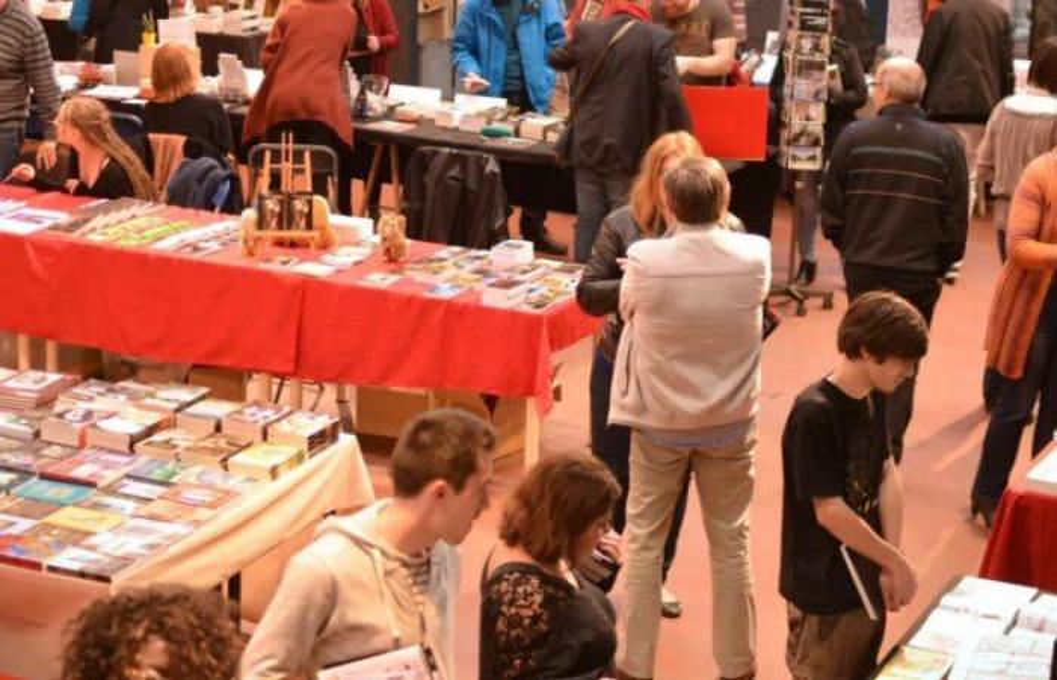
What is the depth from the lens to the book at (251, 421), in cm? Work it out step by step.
Edges: (221, 430), (291, 410)
Actual span across the line of sight ≈ 21.1 cm
Span in pixels = √((291 - 221)² + (430 - 410)²) = 73 px
Focal length ≈ 1860 px
Distance = focal length · actual span / span in pixels = 1860 · 21.1 / 73 = 537.6 cm
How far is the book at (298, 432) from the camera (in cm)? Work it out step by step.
Edges: (267, 429), (338, 435)
Actual span across the line of sight ≈ 20.6 cm
Span in pixels = √((338 - 267)² + (435 - 429)²) = 71 px
Distance = focal length · actual span / span in pixels = 1860 · 20.6 / 71 = 539.7 cm
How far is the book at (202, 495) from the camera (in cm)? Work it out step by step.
Edges: (166, 491), (230, 501)
Actual span across the line of sight ≈ 16.7 cm
Span in pixels = √((230 - 166)² + (501 - 491)²) = 65 px
Distance = focal length · actual span / span in pixels = 1860 · 16.7 / 65 = 477.9 cm
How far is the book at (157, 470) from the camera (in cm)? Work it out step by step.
Edges: (131, 468), (178, 474)
Actual span across the line of sight ≈ 12.5 cm
Span in pixels = √((178 - 131)² + (474 - 468)²) = 47 px
Distance = focal length · actual span / span in pixels = 1860 · 12.5 / 47 = 494.7 cm
